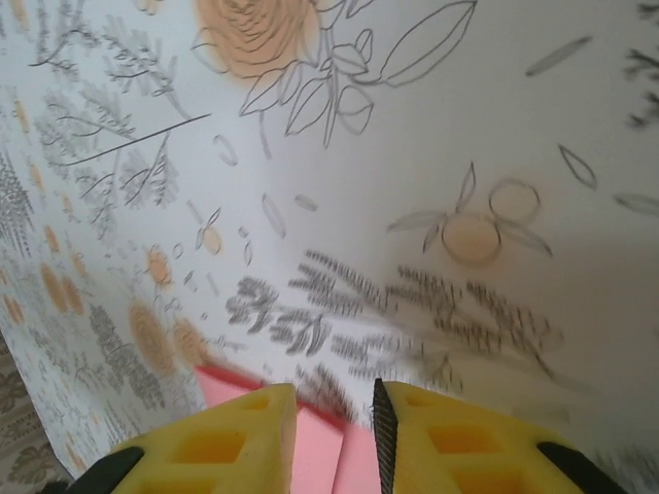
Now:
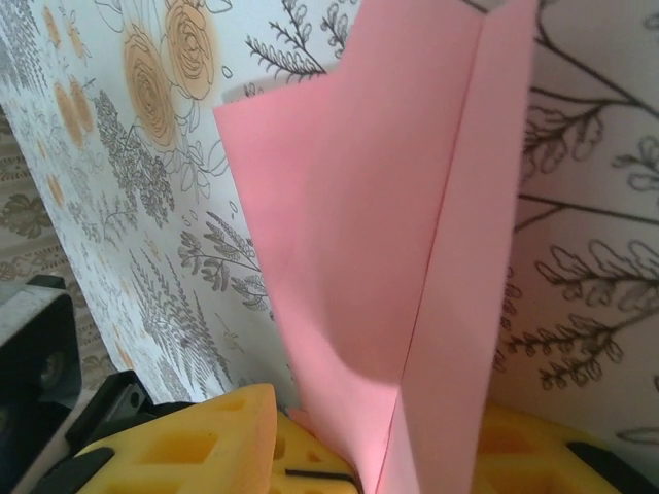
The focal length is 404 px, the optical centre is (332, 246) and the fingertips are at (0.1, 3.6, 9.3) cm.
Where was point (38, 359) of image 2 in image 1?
out of view
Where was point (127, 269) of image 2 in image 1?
[100, 408]
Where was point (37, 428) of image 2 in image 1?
out of view
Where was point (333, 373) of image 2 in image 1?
out of view
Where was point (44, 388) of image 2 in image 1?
out of view
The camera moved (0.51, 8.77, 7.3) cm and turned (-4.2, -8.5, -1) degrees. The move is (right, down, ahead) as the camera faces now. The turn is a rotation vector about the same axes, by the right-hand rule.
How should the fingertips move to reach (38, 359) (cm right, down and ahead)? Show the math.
Match in image 1: out of view, so can't triangulate
Depth ≈ 10.4 cm
Right of the camera ≈ -7.7 cm
Down from the camera ≈ 3.0 cm
From the fingertips = (right, down, depth) - fingertips = (-7.7, 3.0, 10.4) - (0.1, 3.6, 9.3) = (-7.8, -0.6, 1.1) cm
Would the fingertips close on that exact spot? no
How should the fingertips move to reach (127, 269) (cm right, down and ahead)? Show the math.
Match in image 1: (100, 408)
Lens distortion: small
Corrected for the turn = (100, 408) rotated by (4.2, 8.5, 1) degrees = (176, 362)
Disparity in y = 362 - 269 = 93 px
Pixels from centre = 362 - 246 = 116 px
Depth = (focal length × move down - pixels from centre × move ahead) / disparity = (404 × 8.77 - 116 × 7.3) / 93 = (3543.08 - 846.8) / 93 = 2696.28 / 93 = 29.0 cm
Right of the camera ≈ -15.0 cm
Down from the camera ≈ 1.6 cm
From the fingertips = (right, down, depth) - fingertips = (-15.0, 1.6, 29.0) - (0.1, 3.6, 9.3) = (-15.1, -2.0, 19.7) cm
Would the fingertips close on that exact spot? no
